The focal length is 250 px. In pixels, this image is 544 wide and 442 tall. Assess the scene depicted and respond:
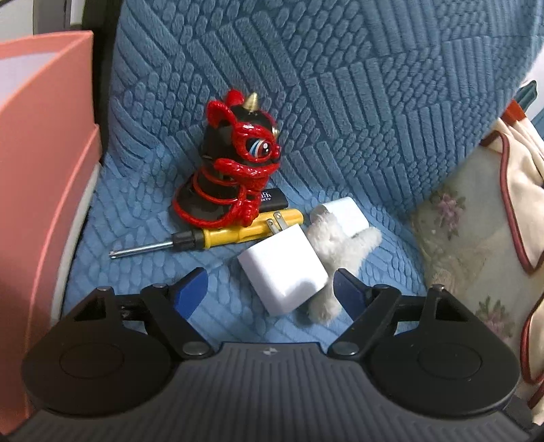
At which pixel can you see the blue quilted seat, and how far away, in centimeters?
[143,218], 18.6 centimeters

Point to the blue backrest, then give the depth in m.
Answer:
(340, 85), 0.183 m

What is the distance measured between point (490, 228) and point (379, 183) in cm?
15.3

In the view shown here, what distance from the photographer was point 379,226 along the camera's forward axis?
0.940 feet

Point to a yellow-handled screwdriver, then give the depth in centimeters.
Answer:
[218,236], 18.7 centimeters

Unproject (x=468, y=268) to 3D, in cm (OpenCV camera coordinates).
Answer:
(23.9, 6.2, 23.7)

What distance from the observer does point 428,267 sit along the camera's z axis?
28.5 centimetres

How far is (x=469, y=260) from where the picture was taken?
23.8 centimetres

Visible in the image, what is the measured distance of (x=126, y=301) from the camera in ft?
0.275

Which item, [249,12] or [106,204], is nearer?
[249,12]

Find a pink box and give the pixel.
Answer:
(41, 170)

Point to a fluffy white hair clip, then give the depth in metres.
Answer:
[340,245], 0.199 metres

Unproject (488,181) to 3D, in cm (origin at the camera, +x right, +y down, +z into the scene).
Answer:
(26.8, -4.2, 23.0)

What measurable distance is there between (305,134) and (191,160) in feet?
0.330

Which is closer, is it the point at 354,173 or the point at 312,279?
the point at 312,279

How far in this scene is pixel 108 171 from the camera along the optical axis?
7.41 inches

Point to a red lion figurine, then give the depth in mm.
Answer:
(231, 170), 157 mm

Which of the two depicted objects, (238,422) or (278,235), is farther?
(278,235)

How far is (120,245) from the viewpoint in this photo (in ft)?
0.553

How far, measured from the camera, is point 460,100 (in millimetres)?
186

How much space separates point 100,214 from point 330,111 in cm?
20.6

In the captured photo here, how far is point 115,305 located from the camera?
0.252 ft

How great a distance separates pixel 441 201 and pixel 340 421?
34.1cm
